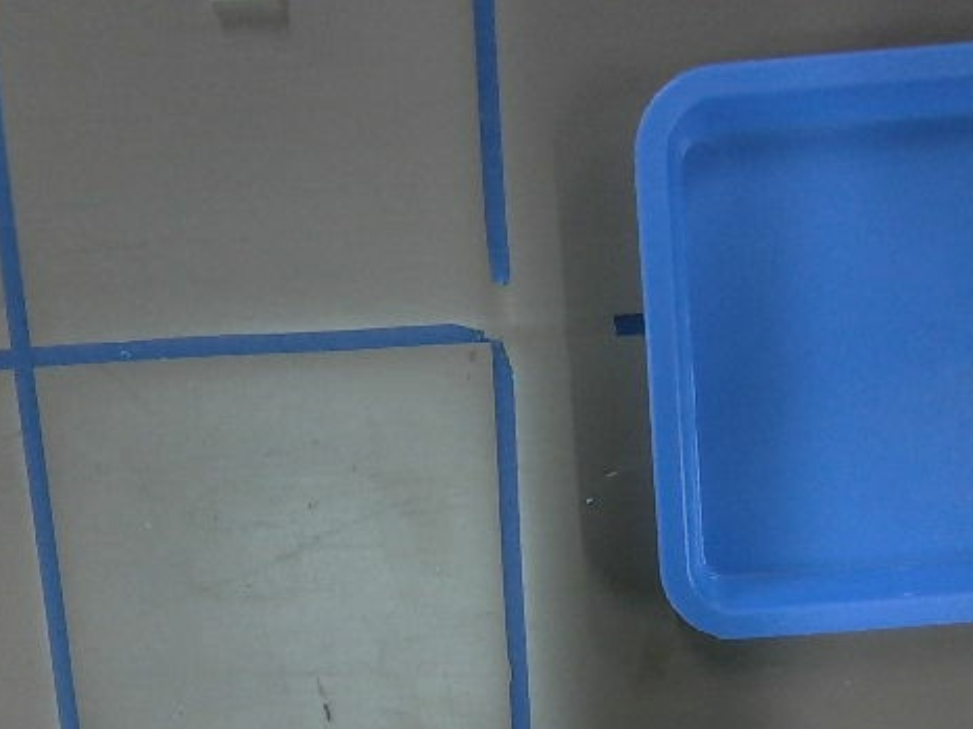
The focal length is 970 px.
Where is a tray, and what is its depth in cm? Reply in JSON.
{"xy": [917, 251], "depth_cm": 46.8}
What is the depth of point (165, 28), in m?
0.460
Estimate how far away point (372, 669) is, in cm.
51.0
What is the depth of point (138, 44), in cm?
46.2
